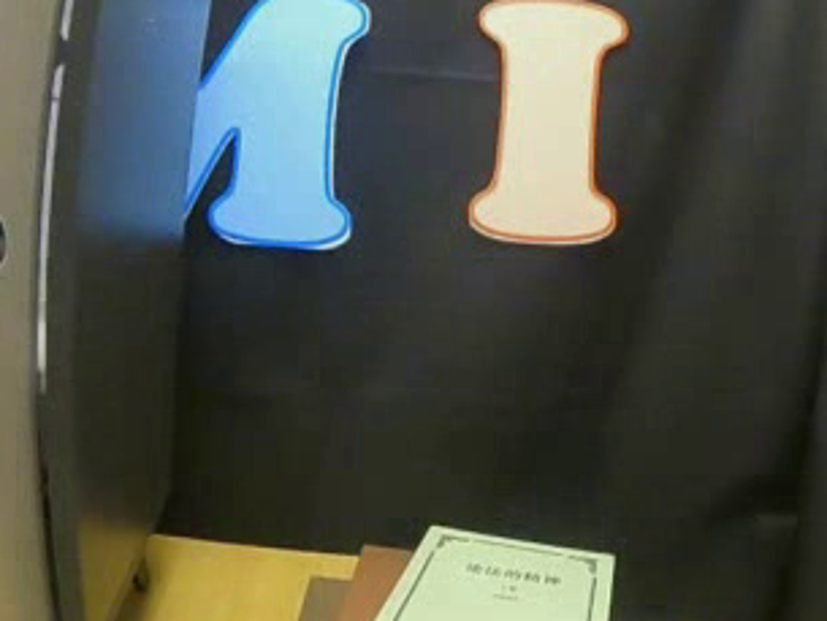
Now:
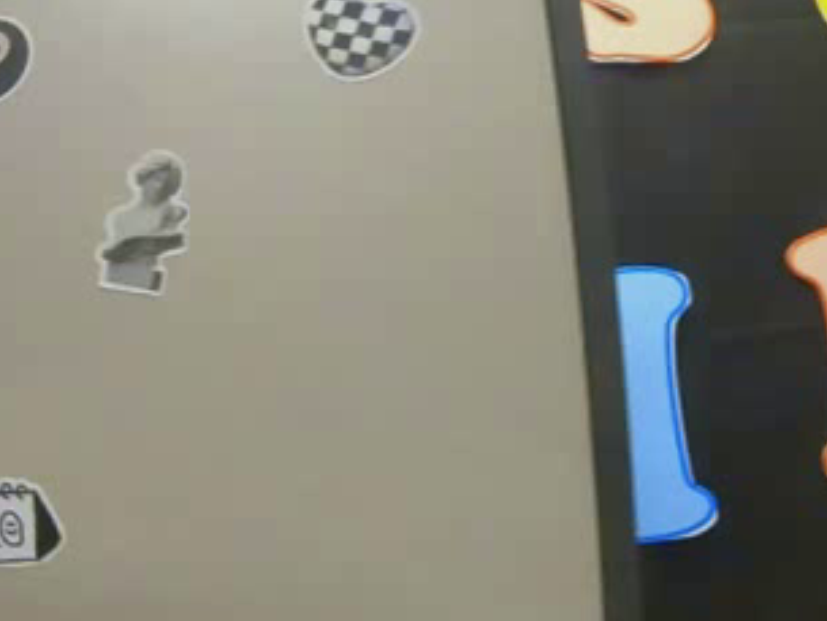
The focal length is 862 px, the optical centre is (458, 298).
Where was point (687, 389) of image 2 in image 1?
[344, 110]
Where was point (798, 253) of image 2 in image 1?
[491, 14]
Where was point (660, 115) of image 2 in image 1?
out of view
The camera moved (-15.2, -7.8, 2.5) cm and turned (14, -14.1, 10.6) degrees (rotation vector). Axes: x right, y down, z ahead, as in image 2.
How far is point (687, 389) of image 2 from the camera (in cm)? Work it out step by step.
In image 1: (344, 110)
Lens distortion: too large to triangulate
Estimated depth ~ 83.8 cm
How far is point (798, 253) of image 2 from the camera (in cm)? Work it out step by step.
In image 1: (491, 14)
Lens distortion: too large to triangulate
Estimated depth ~ 84.0 cm
